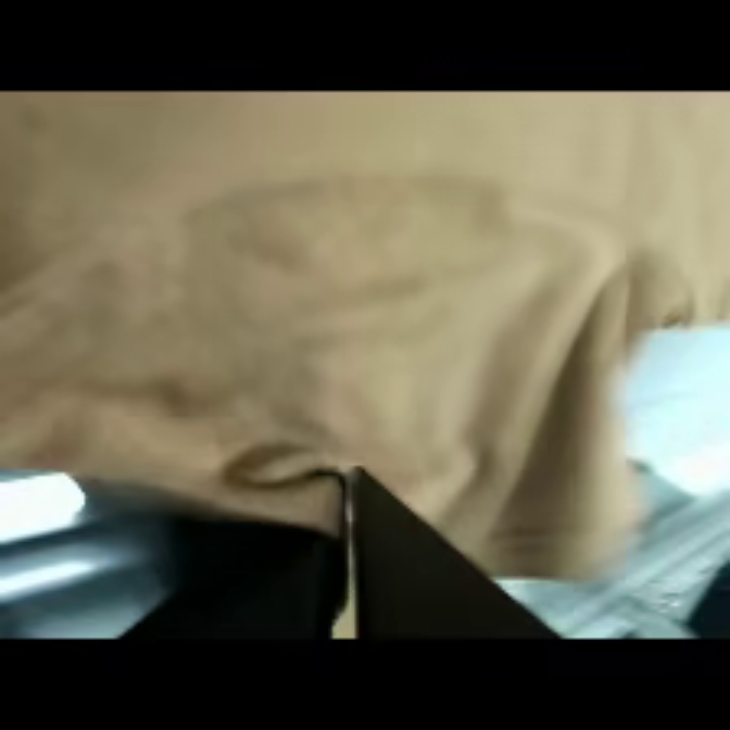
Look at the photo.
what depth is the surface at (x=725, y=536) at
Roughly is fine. 55 cm.
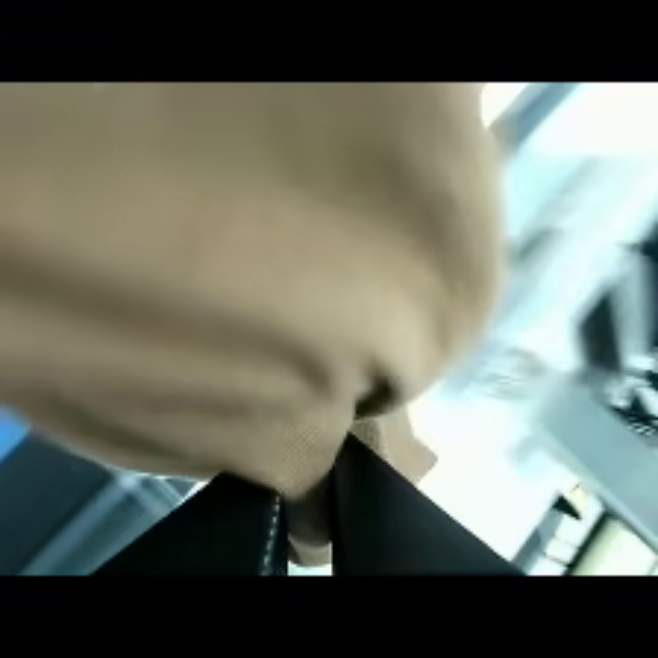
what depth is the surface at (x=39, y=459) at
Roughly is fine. 27 cm.
